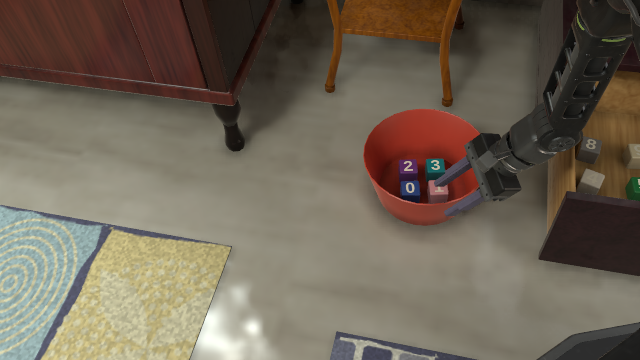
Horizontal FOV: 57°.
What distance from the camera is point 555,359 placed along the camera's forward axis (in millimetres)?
813

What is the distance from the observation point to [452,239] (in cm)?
123.0

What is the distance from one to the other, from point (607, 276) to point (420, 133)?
1.586ft

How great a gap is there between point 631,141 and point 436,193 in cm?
45.1

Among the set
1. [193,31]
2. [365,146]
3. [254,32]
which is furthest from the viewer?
[254,32]

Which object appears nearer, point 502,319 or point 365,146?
point 502,319

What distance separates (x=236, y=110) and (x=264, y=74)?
30.9 cm

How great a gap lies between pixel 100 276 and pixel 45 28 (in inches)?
20.50

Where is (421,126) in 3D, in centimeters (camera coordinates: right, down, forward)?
(22.9, -12.1, 132.2)

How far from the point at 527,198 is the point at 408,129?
11.79 inches

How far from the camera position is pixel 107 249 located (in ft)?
4.171

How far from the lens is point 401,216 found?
1242mm

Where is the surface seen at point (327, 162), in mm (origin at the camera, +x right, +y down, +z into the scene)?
(18, -41, 1379)

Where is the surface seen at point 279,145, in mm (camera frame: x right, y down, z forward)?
(-98, -84, 1421)

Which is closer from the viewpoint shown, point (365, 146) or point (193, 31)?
point (193, 31)

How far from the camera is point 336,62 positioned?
145.2 cm

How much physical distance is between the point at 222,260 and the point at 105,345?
0.277 meters

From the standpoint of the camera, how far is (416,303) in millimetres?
1150

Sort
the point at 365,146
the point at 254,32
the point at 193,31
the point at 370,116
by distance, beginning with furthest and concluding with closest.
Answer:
the point at 370,116
the point at 254,32
the point at 365,146
the point at 193,31

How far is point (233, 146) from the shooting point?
4.592ft

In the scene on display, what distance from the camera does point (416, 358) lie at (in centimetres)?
108.0

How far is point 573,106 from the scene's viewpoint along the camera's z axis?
2.749 feet
